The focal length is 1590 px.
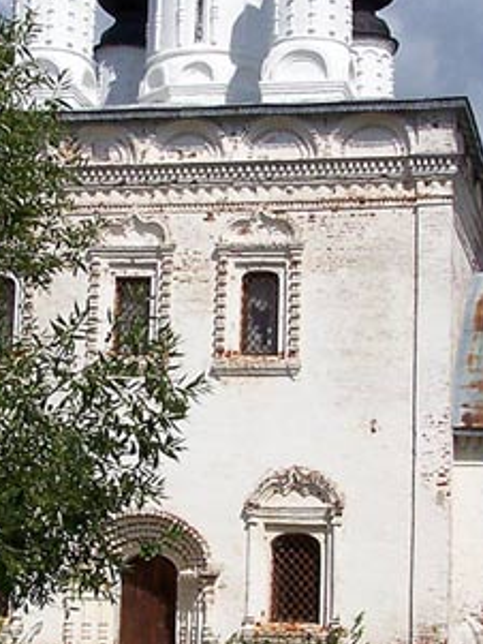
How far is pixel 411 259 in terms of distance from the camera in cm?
2080

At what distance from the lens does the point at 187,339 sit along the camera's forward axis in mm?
21471

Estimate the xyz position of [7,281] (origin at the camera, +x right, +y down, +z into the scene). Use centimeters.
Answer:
(-120, -21, 809)

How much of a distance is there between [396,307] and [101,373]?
1382 centimetres

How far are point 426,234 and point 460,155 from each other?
3.86ft

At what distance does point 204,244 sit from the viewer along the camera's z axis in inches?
847

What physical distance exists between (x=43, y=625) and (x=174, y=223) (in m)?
5.69

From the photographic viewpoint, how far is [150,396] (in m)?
7.39

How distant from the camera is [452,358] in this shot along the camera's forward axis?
20.4 meters

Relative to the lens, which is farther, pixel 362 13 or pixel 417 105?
pixel 362 13

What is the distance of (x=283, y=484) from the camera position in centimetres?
2054

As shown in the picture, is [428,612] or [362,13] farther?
[362,13]

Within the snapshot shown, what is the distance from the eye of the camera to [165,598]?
21.3 meters

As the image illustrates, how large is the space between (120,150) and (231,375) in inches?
140

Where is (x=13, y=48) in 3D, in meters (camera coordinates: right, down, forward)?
(-1.11, -1.34, 7.76)

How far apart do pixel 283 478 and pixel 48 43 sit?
315 inches

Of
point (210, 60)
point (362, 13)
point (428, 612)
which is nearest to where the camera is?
point (428, 612)

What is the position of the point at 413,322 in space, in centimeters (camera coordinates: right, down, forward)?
(222, 0, 2061)

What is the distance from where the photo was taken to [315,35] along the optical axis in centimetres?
2260

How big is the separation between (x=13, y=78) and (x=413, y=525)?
13230 mm

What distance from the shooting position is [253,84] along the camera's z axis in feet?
76.2

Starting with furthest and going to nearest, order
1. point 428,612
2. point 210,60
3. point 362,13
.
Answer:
point 362,13
point 210,60
point 428,612

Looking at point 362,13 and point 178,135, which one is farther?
point 362,13
